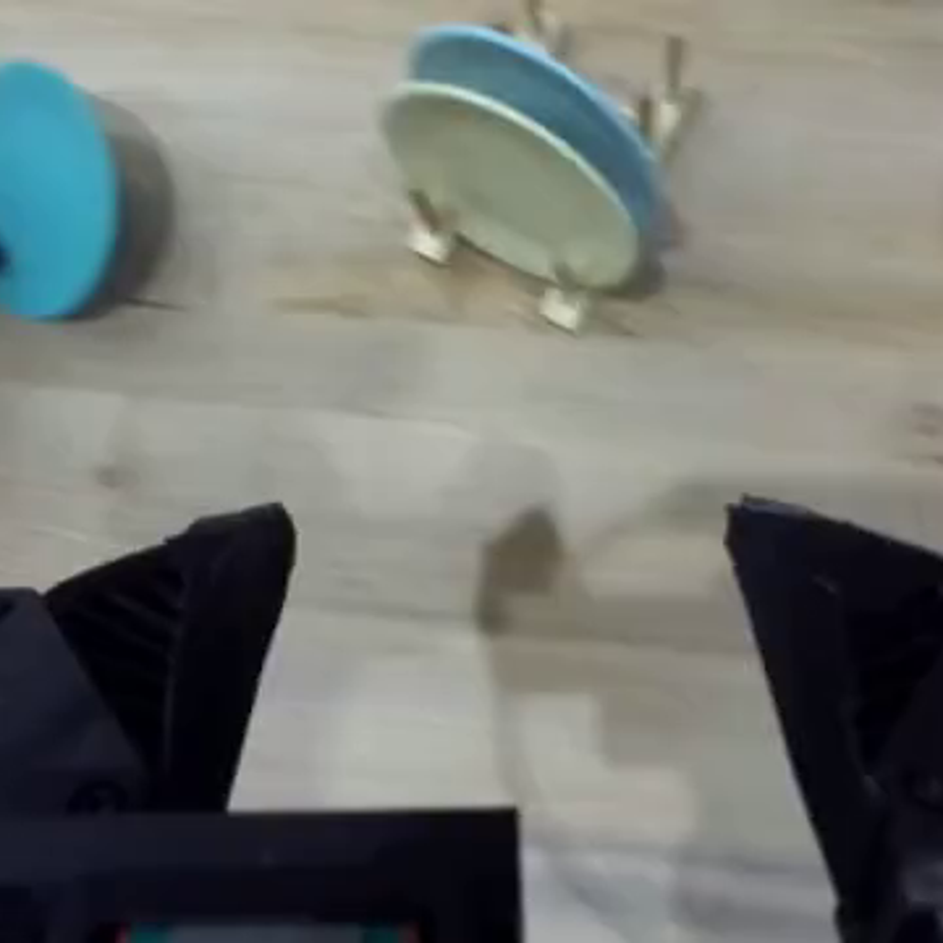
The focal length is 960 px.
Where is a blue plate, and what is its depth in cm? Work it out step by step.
Location: (30, 158)
Endpoints: (34, 64), (34, 318)
Size in the image = 318 − 64 = 254 px
Physical size ≈ 11.3 cm
Depth = focal length × physical size / size in the image = 960 × 11.3 / 254 = 42.7 cm
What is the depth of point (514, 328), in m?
0.443
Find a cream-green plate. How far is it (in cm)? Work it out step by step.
Location: (530, 200)
Endpoints: (394, 100), (629, 276)
Size in the image = √((629 − 394)² + (276 − 100)²) = 294 px
Physical size ≈ 11.3 cm
Depth = focal length × physical size / size in the image = 960 × 11.3 / 294 = 36.9 cm
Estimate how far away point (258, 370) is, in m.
0.453
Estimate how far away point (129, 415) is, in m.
0.457
